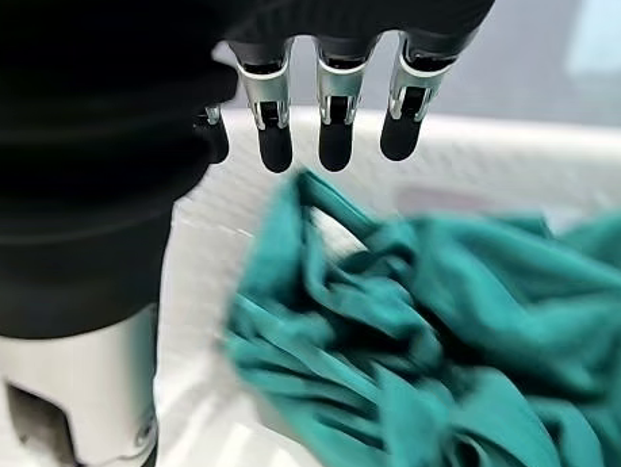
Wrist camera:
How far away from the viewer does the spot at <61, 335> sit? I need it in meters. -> approx. 0.060 meters
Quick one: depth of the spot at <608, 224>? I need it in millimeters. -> approx. 198 millimeters
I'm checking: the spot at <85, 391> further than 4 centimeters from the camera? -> yes
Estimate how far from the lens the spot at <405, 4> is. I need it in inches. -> approx. 3.2 inches
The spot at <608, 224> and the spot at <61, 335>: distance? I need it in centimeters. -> approx. 22.0 centimeters
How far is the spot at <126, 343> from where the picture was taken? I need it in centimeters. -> approx. 6.8 centimeters
